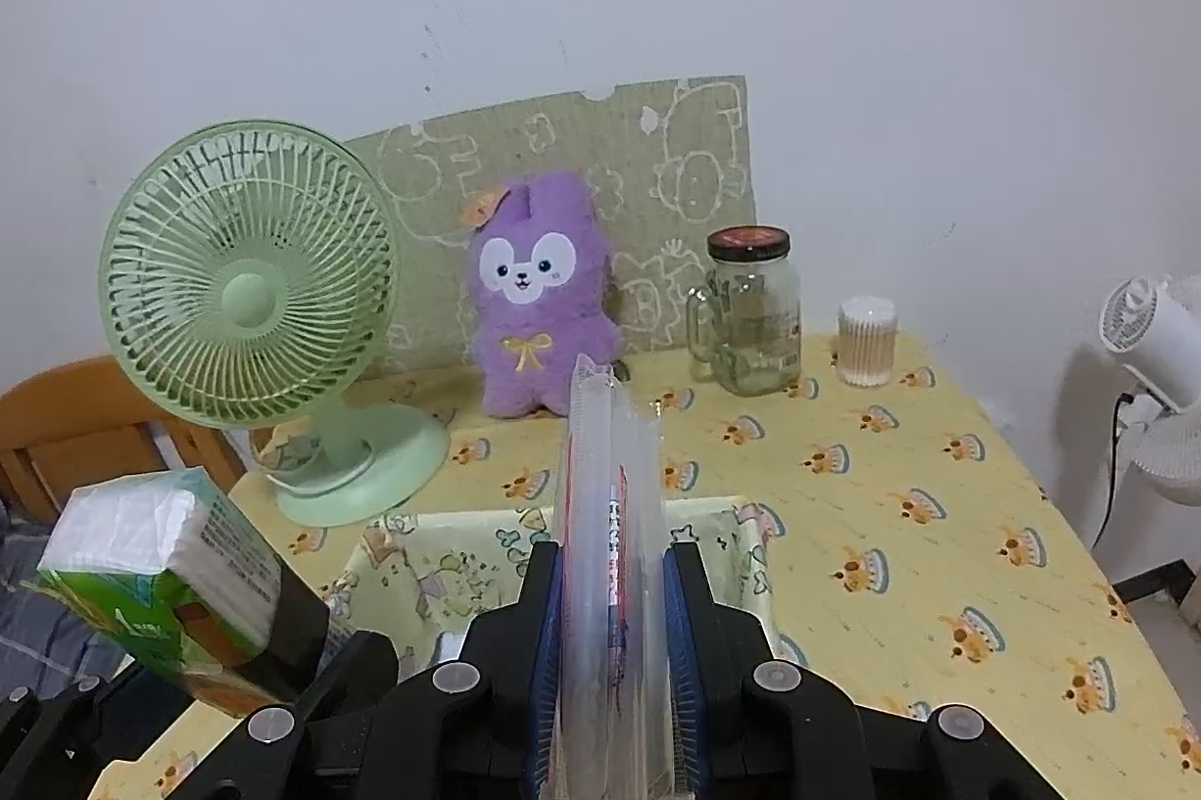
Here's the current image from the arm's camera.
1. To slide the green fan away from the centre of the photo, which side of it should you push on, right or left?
Right.
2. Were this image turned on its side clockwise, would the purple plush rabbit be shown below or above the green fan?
Below.
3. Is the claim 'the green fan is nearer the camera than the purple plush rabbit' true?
Yes.
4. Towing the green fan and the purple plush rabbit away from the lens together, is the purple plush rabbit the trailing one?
No.
